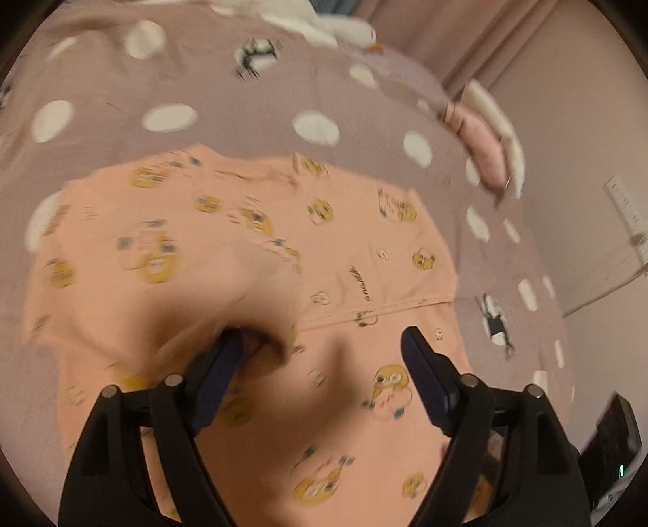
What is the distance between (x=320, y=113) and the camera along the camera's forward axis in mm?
302

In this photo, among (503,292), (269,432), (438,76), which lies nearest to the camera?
(269,432)

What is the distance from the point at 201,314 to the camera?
130 millimetres

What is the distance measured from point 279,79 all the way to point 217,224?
26.7 centimetres

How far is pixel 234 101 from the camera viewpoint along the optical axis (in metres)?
0.252

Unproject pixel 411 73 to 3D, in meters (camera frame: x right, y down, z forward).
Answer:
(0.325, -0.713, 0.680)

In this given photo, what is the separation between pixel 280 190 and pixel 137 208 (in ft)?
0.401

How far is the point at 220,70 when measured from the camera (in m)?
0.249

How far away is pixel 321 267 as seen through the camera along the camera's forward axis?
0.612 ft

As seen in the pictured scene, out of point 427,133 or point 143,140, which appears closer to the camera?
point 143,140

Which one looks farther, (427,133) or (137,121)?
(427,133)

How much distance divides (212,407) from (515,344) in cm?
36.8

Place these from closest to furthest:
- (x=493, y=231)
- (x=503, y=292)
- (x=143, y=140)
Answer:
(x=143, y=140), (x=503, y=292), (x=493, y=231)

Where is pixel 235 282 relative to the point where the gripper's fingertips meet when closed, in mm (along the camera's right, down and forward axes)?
(-55, -24, 17)

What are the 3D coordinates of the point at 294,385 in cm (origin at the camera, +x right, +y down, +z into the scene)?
(-1.8, 7.3, 13.8)

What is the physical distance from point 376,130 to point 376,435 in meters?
0.385

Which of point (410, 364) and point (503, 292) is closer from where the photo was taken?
point (410, 364)

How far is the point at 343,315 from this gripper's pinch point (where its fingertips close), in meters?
0.048

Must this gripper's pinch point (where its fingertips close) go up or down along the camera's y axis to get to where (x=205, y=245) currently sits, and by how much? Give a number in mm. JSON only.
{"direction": "up", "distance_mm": 48}

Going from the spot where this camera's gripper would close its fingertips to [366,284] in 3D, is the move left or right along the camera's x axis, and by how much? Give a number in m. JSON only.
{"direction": "right", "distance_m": 0.033}

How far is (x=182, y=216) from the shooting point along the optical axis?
0.502ft

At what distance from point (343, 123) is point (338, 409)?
1.129ft

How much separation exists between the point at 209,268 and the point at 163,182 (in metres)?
0.089

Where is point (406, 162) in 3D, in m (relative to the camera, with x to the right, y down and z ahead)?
(0.128, -0.159, 0.349)

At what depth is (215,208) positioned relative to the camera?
170mm

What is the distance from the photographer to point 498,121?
0.367m

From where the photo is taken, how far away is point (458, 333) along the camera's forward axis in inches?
8.58
